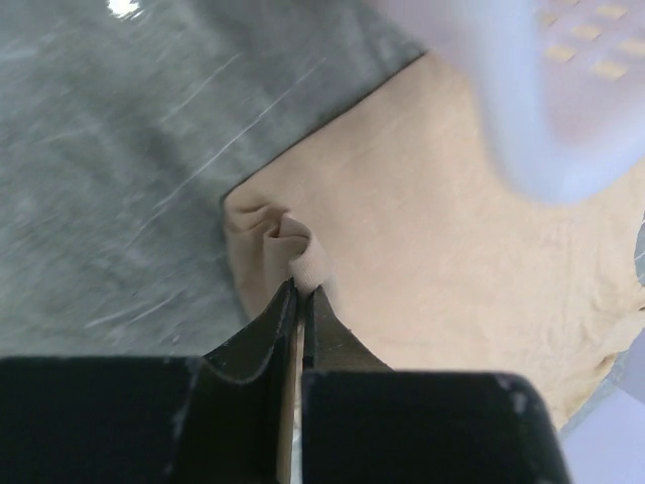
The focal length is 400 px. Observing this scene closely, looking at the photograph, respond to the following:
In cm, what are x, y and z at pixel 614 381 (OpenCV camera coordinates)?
(57.2, 26.7, 76.1)

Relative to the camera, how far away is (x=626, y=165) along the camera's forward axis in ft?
0.312

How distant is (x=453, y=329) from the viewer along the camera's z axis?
0.318 m

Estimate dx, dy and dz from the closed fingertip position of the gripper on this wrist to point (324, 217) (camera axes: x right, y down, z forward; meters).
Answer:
(0.007, -0.031, 0.045)

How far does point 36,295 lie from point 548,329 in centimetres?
46.0

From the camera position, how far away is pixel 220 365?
0.073 metres

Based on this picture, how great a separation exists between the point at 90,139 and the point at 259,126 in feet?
0.197

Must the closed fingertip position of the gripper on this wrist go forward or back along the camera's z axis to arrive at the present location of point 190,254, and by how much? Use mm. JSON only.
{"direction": "forward", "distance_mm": 20}

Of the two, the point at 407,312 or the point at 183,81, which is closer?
the point at 183,81

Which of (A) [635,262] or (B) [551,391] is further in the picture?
(B) [551,391]

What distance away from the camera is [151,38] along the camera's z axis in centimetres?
12.5

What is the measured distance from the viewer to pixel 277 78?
0.151m

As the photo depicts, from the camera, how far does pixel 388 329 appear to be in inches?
10.66

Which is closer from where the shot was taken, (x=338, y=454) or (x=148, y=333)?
(x=338, y=454)

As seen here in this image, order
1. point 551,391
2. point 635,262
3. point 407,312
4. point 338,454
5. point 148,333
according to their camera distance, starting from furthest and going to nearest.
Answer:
point 551,391, point 635,262, point 407,312, point 148,333, point 338,454

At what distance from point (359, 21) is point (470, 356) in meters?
0.305

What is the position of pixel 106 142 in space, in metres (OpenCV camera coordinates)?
(-0.073, -0.035, 0.133)

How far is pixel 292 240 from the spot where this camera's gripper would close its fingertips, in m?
0.022

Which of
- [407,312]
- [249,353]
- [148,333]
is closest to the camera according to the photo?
[249,353]

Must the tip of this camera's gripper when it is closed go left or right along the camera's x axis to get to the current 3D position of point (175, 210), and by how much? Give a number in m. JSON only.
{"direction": "left", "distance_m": 0.052}

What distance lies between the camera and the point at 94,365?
34 mm

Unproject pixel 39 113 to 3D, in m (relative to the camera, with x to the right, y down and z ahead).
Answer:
(-0.086, -0.040, 0.120)

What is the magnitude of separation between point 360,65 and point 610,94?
0.096 m

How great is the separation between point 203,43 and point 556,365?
0.558m

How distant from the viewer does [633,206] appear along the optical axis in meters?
0.380

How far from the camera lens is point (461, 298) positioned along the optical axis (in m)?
0.302

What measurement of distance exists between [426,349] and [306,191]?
0.626 ft
